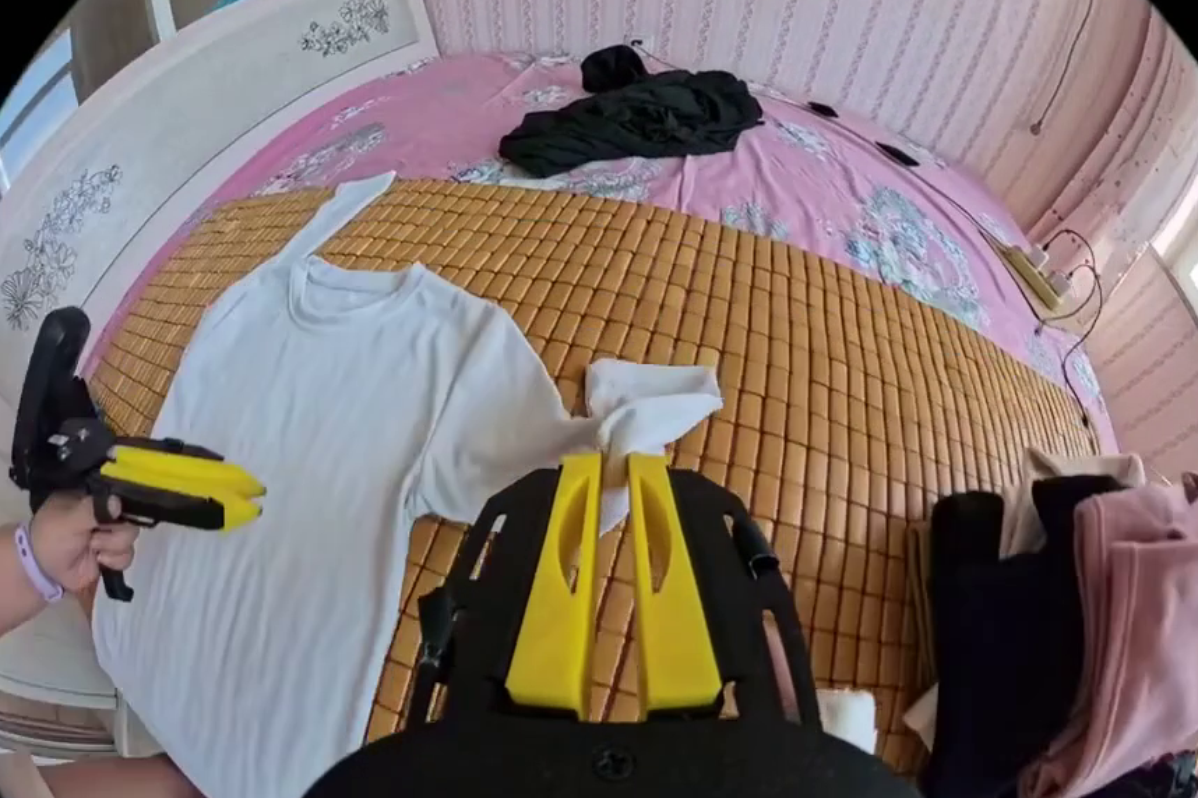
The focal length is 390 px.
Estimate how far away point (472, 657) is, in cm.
6.2
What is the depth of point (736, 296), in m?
0.399
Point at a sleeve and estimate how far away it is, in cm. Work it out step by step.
Pixel: (500, 422)
Edges: (420, 470), (548, 373)
Size in the image = √((548 - 420)² + (470 - 373)²) = 161 px
Real size ≈ 13.6 cm
Distance from the camera = focal length · real size / size in the image = 390 · 13.6 / 161 = 32.9 cm
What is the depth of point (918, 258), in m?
0.481
